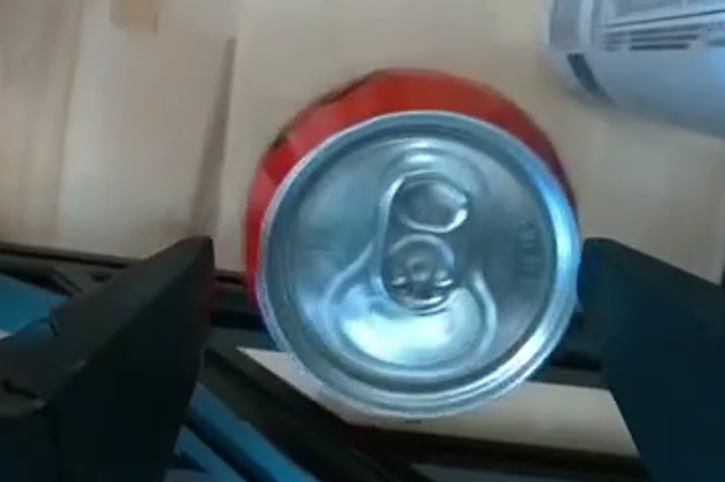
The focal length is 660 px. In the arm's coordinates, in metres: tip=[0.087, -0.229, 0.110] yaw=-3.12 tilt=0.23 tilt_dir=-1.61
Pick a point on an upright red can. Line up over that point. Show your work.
Upright red can: at (414, 262)
Where the gripper would land: (399, 253)
Offset right in the image: about 0.003 m
Offset up in the image: about -0.002 m
Image right, in the arm's axes = (cos(yaw), sin(yaw)) = (cos(-3.12), sin(-3.12)) = (-1.000, -0.022)
Image up, in the arm's axes = (-sin(yaw), cos(yaw)) = (0.022, -1.000)
Move = offset right * image right + offset up * image up = 0.003 * (-1.000, -0.022) + (-0.002) * (0.022, -1.000) = (-0.003, 0.002) m
New position = tip + move = (0.087, -0.229) + (-0.003, 0.002) = (0.084, -0.227) m
Distance to move = sqrt((-0.003)^2 + 0.002^2) = 0.004 m
Already lined up (within 0.02 m)? 0.004 < 0.02, so yes
